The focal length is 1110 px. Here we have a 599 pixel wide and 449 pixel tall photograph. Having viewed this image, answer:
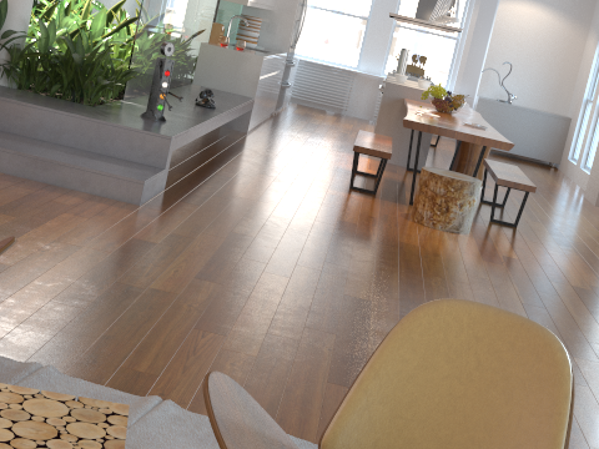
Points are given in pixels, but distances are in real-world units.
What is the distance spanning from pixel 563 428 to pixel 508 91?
1337 cm

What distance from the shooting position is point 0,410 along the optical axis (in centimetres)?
204

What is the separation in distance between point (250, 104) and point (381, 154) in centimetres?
250

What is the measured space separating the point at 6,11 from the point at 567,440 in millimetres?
6182

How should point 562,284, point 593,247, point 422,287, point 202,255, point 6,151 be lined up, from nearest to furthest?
point 202,255
point 422,287
point 6,151
point 562,284
point 593,247

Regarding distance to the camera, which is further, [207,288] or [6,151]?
[6,151]

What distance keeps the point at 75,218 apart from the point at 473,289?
2.30 m

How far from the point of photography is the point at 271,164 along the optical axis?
9.65 metres

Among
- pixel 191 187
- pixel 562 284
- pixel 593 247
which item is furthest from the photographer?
pixel 593 247

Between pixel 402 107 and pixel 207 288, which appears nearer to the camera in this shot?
pixel 207 288

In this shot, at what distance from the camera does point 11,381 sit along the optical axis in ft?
11.5

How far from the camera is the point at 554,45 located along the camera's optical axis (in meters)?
15.5

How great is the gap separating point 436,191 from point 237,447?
6010 mm

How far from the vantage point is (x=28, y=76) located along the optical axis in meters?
7.84

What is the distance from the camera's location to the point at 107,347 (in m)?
4.07

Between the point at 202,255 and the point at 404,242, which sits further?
the point at 404,242

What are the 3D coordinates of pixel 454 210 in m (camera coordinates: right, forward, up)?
(1.14, 8.17, 0.11)

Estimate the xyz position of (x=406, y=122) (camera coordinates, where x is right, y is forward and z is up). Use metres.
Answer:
(0.84, 8.65, 0.80)

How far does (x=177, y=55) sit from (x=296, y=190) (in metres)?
2.51

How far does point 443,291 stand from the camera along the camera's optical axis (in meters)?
6.23

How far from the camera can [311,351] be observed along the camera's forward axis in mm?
4580

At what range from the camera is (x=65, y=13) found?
8.77 meters

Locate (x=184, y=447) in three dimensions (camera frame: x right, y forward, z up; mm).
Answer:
(-345, 3347, -664)
